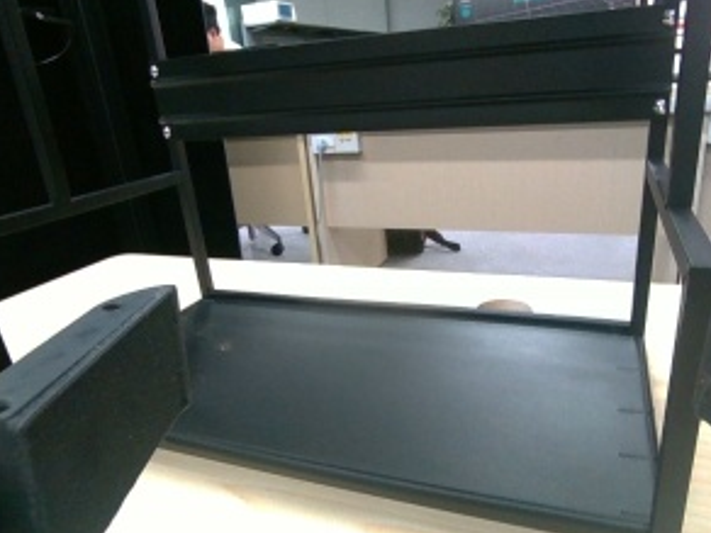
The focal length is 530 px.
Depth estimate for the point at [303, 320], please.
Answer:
14.5 inches
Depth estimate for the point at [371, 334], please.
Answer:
13.3 inches
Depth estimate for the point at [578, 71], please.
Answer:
10.7 inches
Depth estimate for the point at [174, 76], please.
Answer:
14.4 inches
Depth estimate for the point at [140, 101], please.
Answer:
57.8 inches
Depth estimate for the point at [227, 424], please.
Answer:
10.6 inches
